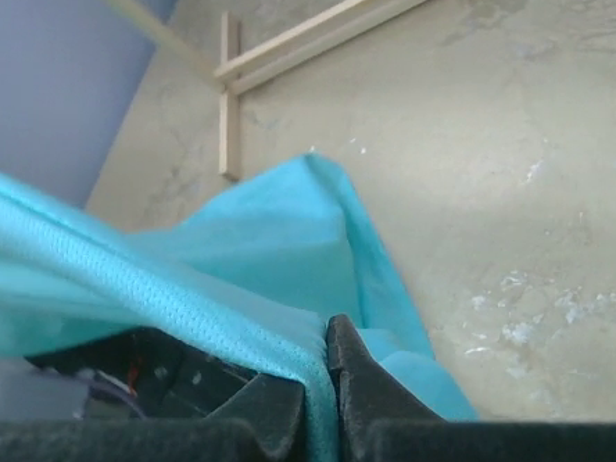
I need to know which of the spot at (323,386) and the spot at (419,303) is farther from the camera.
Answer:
The spot at (419,303)
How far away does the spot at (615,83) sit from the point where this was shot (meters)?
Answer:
0.475 meters
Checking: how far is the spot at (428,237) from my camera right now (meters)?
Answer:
0.524 meters
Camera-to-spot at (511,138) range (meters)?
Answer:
0.512 meters
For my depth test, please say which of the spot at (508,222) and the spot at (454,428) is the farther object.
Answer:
The spot at (508,222)
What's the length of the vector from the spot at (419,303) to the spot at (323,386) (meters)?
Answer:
0.425 meters
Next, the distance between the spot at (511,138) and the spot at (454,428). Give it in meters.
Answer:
0.523 meters
